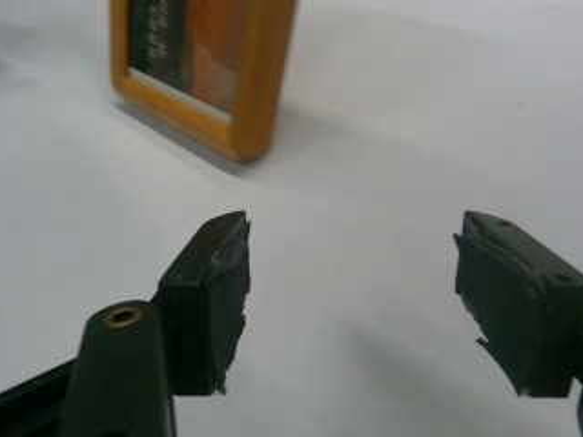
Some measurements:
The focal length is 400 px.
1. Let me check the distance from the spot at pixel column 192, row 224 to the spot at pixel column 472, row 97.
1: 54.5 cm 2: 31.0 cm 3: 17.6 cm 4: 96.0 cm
3: 17.6 cm
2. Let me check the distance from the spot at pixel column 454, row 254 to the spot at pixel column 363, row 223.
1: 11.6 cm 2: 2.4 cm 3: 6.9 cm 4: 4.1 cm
4: 4.1 cm
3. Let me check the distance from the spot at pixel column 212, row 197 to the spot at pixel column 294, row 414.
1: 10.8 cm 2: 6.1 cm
1: 10.8 cm
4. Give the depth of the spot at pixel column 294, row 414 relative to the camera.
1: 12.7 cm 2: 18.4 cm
1: 12.7 cm
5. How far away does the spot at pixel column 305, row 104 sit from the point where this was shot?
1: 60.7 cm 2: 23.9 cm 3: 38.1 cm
2: 23.9 cm
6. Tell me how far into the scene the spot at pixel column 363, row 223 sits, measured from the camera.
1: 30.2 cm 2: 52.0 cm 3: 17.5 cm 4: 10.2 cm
3: 17.5 cm
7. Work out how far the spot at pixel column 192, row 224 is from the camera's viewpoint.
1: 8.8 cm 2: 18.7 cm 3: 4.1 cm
2: 18.7 cm
